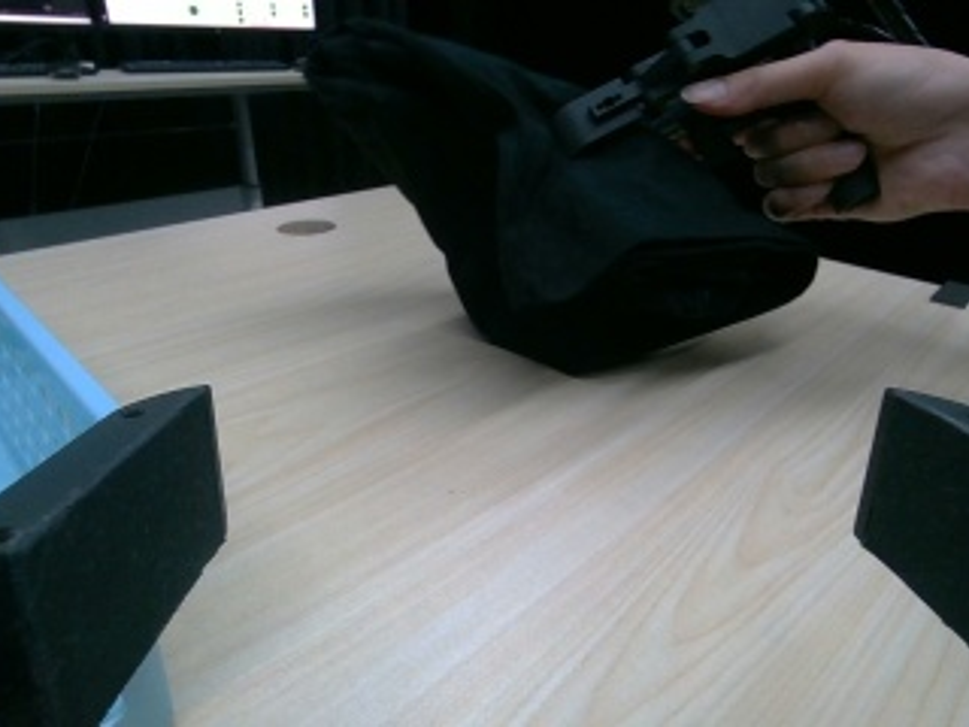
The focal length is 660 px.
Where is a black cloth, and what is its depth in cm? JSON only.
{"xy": [613, 258], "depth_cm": 28.0}
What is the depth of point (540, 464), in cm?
26.7
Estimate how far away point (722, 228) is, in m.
0.289
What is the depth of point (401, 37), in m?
0.311
